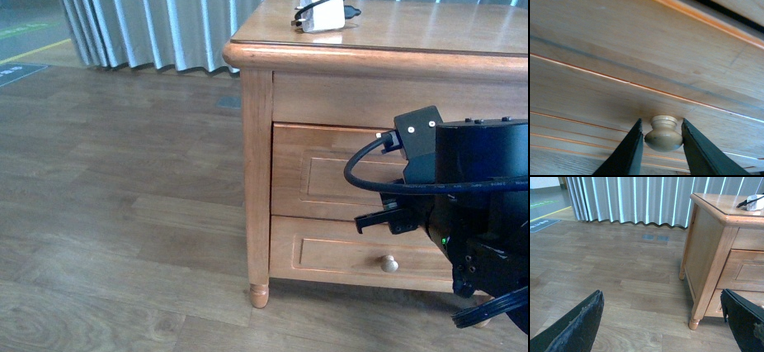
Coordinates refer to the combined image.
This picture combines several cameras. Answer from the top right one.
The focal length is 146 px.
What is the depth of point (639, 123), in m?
0.083
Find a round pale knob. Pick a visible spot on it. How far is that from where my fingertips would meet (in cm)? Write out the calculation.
Where the fingertips would meet: at (658, 121), depth ≈ 10.0 cm
Round pale knob: at (664, 137), depth ≈ 8.4 cm
Ahead = object depth - fingertip depth = 8.4 - 10.0 = -1.6 cm
Right of the fingertips ≈ 0.2 cm
Down from the fingertips ≈ 0.6 cm
Straight-line distance = √(ahead² + right² + down²) = √((-1.6)² + 0.2² + 0.6²) = 1.7 cm
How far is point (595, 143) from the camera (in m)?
0.170
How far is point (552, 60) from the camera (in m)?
0.063
